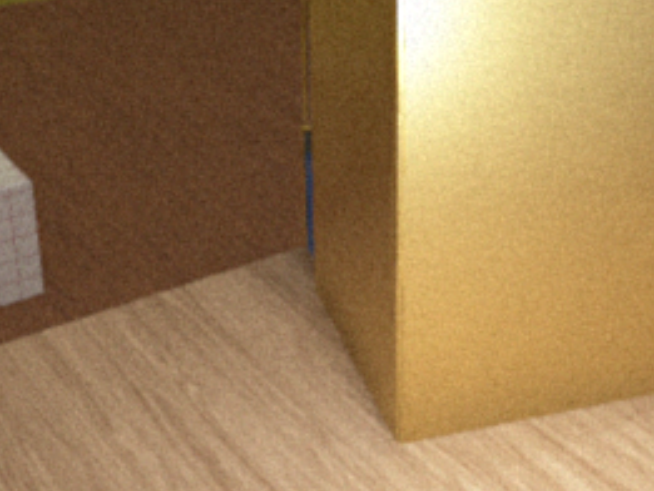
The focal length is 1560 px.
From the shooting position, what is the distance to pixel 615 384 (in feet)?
4.542

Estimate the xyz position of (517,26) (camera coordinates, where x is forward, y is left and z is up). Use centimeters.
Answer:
(118.1, -14.5, 16.7)

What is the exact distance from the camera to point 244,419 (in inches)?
54.45

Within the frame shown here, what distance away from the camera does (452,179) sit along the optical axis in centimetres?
123.2

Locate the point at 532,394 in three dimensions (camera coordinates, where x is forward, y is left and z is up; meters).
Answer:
(1.363, -0.179, -0.129)

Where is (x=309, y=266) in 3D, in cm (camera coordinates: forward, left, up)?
(160.5, 1.8, -2.1)

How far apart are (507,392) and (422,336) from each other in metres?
0.107

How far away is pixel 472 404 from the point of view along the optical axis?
1349 mm

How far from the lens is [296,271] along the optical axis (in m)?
1.597

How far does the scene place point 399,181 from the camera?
1.223 metres

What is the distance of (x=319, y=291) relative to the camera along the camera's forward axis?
154.7cm

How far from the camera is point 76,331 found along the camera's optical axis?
4.947ft

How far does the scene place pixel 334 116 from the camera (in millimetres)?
1386
